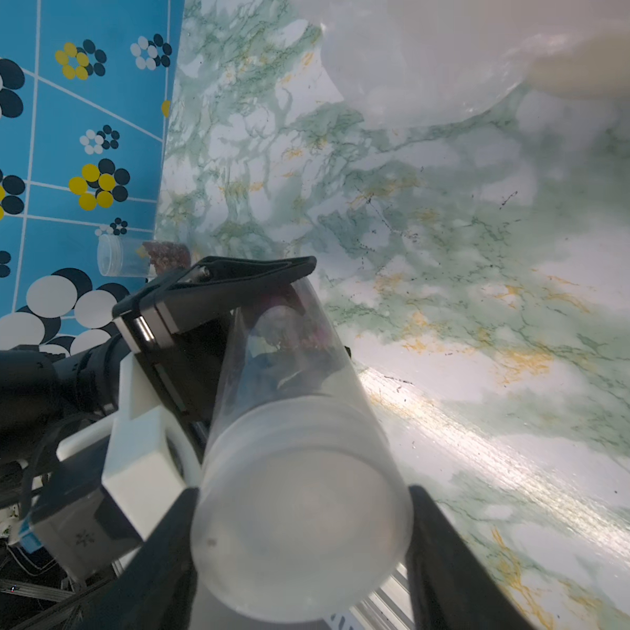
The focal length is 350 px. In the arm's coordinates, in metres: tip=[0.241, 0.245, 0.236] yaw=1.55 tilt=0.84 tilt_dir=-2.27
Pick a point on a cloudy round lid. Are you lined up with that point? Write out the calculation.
Cloudy round lid: pixel (289, 545)
Where the gripper would land if lowered straight down: (291, 508)
Error right in the picture ≈ 0.009 m
Error up in the picture ≈ -0.001 m
Picture right, in the arm's axes = (cos(yaw), sin(yaw)) = (cos(1.55), sin(1.55)) = (0.021, 1.000)
Picture up, in the arm's axes = (-sin(yaw), cos(yaw)) = (-1.000, 0.021)
Move = error right × picture right + error up × picture up = 0.009 × (0.021, 1.000) + (-0.001) × (-1.000, 0.021) = (0.001, 0.009) m
New position = tip + move = (0.241, 0.245) + (0.001, 0.009) = (0.242, 0.254) m
Distance to move = √(0.001² + 0.009²) = 0.009 m
Lined up (within 0.02 m)? 0.009 < 0.02, so yes
